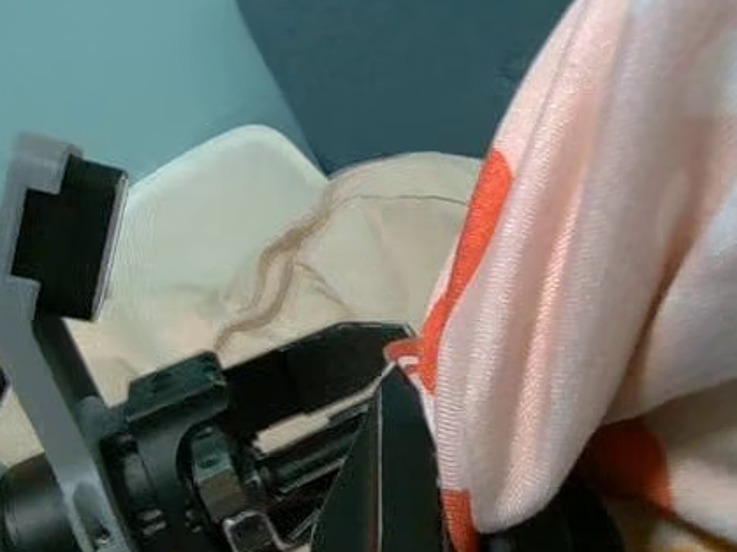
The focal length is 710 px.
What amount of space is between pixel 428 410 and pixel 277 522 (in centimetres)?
10.6

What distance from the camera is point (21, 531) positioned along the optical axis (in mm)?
172

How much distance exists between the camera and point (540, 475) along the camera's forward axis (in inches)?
2.61

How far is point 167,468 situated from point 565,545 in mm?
123

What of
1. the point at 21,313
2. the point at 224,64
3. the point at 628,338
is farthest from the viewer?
the point at 224,64

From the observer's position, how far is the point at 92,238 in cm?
16.3

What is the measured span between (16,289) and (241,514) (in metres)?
0.07

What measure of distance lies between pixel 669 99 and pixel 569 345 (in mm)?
22

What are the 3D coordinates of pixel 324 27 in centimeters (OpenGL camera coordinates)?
(-5.2, 29.5, -84.8)

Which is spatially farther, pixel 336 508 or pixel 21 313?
pixel 21 313

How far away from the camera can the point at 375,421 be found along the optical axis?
8.2 centimetres

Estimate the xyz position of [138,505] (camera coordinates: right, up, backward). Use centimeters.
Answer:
(-5.5, -5.5, -16.9)

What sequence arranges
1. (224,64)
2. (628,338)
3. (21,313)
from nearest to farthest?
(628,338) → (21,313) → (224,64)

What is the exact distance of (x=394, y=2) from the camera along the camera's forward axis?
841 mm

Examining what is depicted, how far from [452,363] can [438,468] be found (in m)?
0.01

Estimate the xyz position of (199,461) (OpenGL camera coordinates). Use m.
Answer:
(-0.040, -0.044, -0.169)

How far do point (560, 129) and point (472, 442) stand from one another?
0.097ft

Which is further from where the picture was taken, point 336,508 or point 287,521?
point 287,521

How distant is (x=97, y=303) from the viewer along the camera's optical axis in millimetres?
164

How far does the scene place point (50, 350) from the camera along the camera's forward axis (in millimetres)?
163

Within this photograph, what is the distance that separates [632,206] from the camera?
5.8cm

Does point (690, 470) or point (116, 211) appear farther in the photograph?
point (116, 211)

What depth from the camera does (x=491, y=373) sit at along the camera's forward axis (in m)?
0.06
